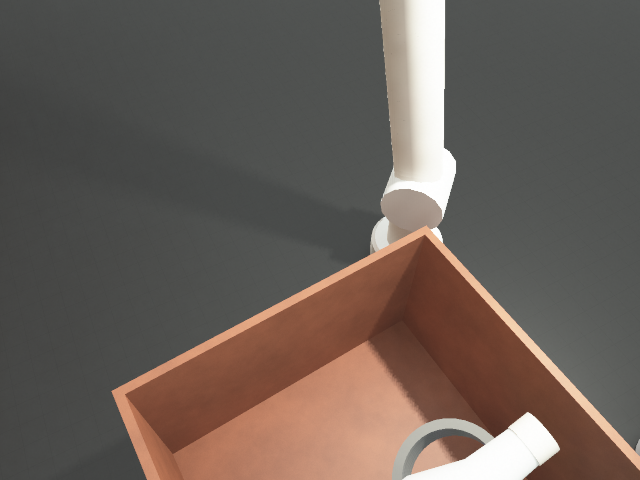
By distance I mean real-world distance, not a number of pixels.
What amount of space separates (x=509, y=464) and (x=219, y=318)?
0.374 meters

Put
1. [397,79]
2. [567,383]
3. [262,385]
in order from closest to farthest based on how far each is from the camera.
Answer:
[567,383]
[397,79]
[262,385]

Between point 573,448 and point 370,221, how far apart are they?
1.210ft

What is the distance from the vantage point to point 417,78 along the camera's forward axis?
1.482 feet

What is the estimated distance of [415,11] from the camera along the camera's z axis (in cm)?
40.7

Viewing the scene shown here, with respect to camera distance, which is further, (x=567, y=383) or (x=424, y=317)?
(x=424, y=317)

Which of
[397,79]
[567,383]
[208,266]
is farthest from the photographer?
[208,266]

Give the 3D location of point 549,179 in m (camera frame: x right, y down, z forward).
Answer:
(0.323, -0.085, 0.765)

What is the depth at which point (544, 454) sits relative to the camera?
355 mm

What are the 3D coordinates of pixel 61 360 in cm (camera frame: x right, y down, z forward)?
(-28.7, 13.4, 60.3)

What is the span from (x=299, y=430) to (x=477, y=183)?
0.418 meters

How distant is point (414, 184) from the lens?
54.4cm

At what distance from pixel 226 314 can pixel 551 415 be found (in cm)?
36.1

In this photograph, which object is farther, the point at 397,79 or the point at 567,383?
the point at 397,79

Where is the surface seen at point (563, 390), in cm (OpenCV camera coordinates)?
(18.5, 11.5, 41.3)

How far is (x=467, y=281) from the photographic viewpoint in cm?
46.6

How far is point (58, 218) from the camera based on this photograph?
0.721 m

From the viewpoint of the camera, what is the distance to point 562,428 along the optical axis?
43.7 cm

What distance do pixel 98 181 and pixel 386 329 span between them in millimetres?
449

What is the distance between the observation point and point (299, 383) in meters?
0.585

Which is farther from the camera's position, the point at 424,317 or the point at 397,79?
the point at 424,317

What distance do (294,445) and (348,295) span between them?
17.1cm

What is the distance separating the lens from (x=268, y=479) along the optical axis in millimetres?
528
